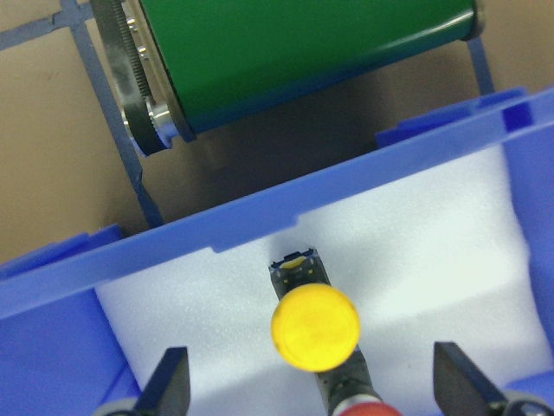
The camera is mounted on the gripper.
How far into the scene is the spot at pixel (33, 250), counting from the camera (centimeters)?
25.9
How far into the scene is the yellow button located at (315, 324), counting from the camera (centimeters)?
16.8
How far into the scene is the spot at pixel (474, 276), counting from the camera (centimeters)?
27.0
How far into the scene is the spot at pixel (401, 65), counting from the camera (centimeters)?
26.5
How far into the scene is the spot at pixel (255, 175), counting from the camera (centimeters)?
26.7
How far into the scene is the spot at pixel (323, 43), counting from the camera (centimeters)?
19.3
